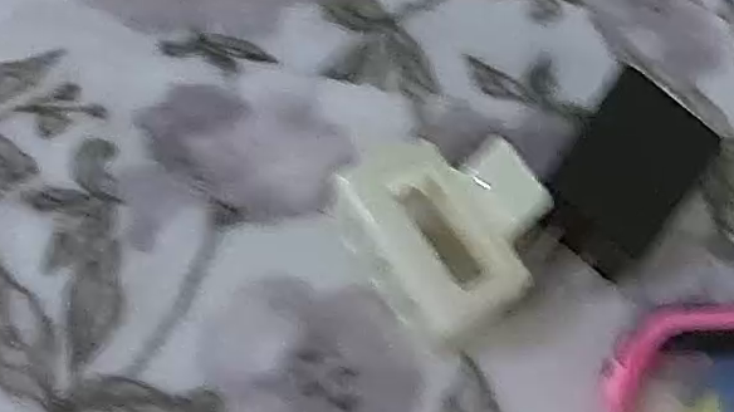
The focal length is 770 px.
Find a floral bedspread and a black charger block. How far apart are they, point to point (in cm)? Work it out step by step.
Floral bedspread: pixel (4, 168), depth ≈ 21.8 cm
Black charger block: pixel (635, 192), depth ≈ 21.3 cm
Gap across the image ≈ 18.9 cm
Depth gap = 21.8 − 21.3 = 0.5 cm
Distance = √(gap across the image² + depth gap²) = √(18.9² + 0.5²) = 18.9 cm
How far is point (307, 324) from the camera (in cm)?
21.5
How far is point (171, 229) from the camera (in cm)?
22.0
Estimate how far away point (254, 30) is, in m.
0.241
